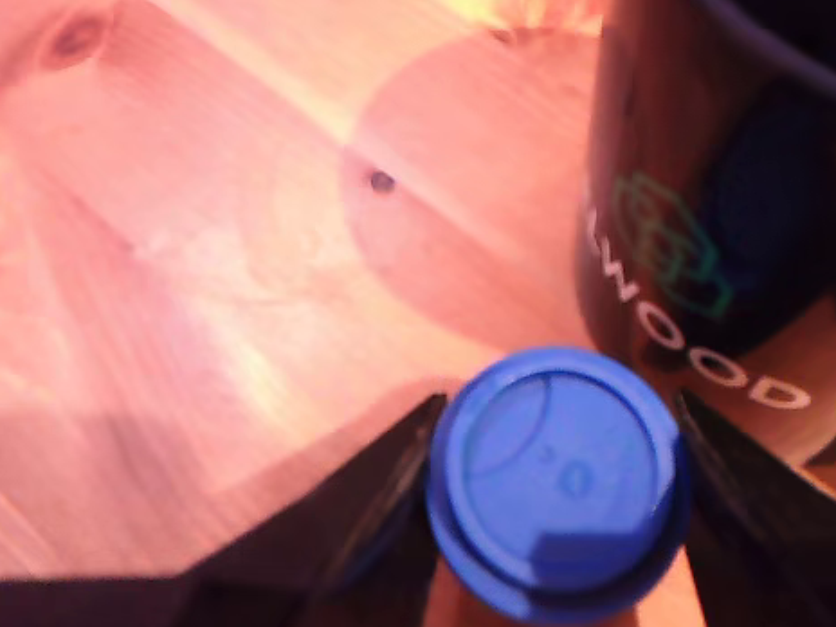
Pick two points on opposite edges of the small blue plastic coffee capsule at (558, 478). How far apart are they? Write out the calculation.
True size ≈ 3.4 cm
Endpoints: (558, 348), (558, 624)
Size in pixels = 624 − 348 = 276 px
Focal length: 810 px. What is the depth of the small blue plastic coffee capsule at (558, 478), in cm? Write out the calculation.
Distance = focal length × true size ÷ size in pixels = 810 × 3.4 ÷ 276 = 10.0 cm
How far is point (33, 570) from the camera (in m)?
0.141
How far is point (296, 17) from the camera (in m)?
0.206
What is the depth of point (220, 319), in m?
0.165
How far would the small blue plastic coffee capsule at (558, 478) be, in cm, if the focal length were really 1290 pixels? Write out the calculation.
Distance = focal length × true size ÷ size in pixels = 1290 × 3.4 ÷ 276 = 15.9 cm
